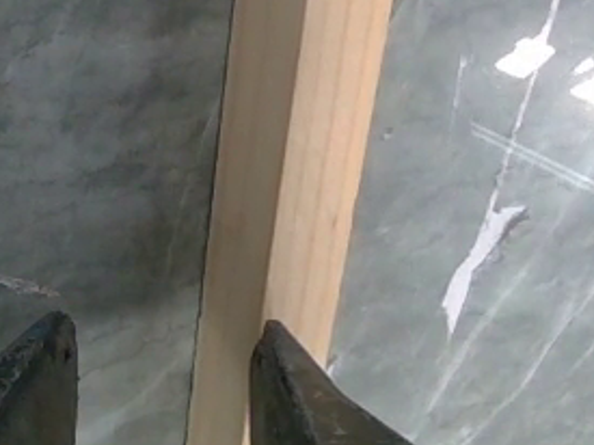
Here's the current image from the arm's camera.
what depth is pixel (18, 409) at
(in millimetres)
Its depth is about 99 millimetres.
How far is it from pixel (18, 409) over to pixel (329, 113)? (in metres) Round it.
About 0.07 metres apart.
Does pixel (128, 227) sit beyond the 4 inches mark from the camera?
yep
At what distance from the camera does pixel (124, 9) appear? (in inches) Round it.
It's 5 inches away.
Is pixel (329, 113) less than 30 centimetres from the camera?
yep
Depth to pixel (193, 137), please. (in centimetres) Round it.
The depth is 15 centimetres.
